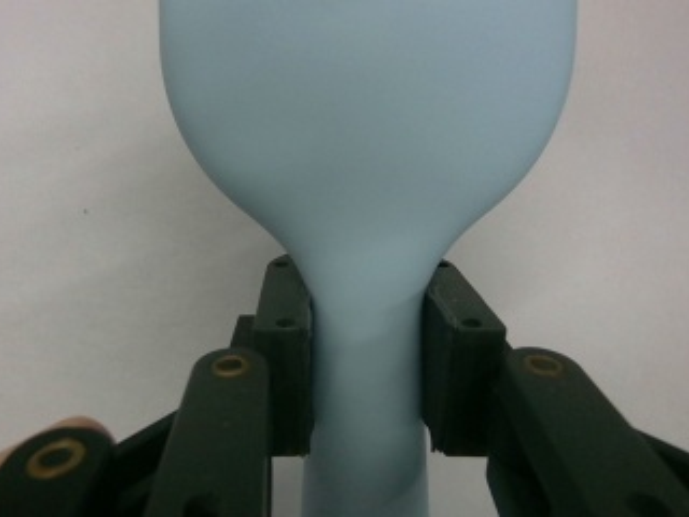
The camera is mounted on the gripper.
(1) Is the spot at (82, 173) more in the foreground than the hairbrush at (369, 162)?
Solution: Nope.
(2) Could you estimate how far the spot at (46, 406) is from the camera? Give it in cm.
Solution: 12.7 centimeters.
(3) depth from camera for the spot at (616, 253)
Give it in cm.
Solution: 16.7 centimeters.
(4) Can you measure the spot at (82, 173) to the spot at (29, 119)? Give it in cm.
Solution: 2.8 centimeters.
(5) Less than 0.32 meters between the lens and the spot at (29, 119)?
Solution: Yep.
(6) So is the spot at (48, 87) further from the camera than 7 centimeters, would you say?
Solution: Yep.
